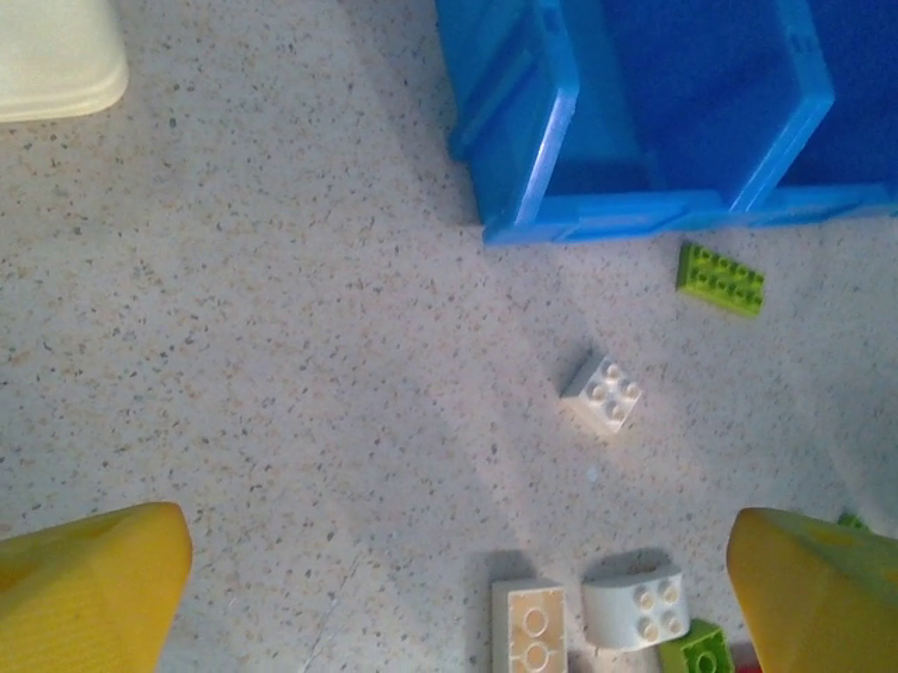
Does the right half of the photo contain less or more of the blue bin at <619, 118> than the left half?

More.

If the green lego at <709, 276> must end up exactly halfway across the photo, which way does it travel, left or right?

Left.

